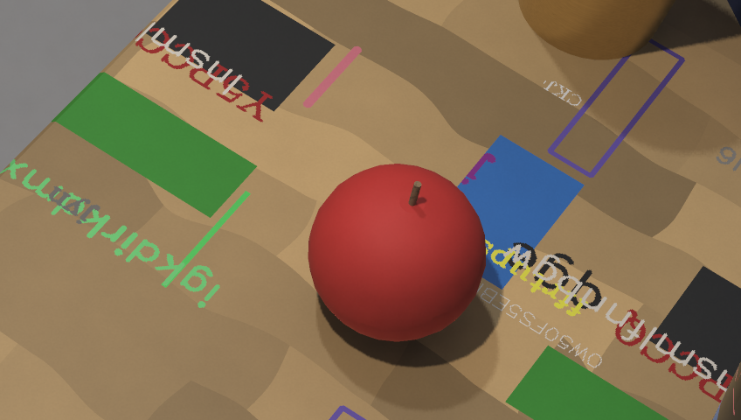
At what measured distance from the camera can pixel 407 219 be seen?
910 mm

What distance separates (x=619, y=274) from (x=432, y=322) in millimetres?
92

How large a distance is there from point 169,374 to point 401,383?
0.078 m

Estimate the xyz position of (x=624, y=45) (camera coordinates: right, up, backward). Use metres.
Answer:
(0.095, 0.061, -1.037)

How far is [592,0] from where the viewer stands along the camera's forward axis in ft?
3.314

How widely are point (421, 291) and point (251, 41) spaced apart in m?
0.152

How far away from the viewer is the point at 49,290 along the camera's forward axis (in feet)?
3.070

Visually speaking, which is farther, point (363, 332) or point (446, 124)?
point (446, 124)

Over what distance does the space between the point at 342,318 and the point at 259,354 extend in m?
0.031

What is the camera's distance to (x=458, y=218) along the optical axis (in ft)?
3.013

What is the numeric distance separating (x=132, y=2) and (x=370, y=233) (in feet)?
3.776

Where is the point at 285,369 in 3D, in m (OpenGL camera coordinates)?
(-0.029, -0.054, -0.933)

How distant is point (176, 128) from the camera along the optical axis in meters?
0.988

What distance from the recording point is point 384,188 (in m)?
0.918

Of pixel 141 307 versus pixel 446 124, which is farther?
pixel 446 124

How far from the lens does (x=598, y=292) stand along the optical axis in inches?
38.40

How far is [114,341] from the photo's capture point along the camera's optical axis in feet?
3.043

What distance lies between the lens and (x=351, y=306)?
3.009ft

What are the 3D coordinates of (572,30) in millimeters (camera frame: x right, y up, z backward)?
(75, 67, -1029)

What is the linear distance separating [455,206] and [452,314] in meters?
0.036
